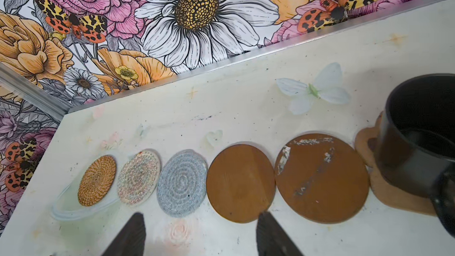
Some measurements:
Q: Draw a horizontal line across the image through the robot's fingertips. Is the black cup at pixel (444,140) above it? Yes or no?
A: yes
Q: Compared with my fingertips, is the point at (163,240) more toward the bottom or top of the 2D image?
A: bottom
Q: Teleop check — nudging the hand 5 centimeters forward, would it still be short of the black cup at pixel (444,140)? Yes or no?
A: yes
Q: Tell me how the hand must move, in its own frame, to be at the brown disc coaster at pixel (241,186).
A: right by 6.4 centimeters, down by 16.2 centimeters, forward by 16.9 centimeters
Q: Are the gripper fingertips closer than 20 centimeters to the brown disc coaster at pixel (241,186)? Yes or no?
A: no
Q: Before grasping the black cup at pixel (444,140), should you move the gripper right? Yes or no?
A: yes
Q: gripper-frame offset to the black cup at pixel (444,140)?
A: right by 27.4 centimeters, down by 5.4 centimeters, forward by 12.9 centimeters
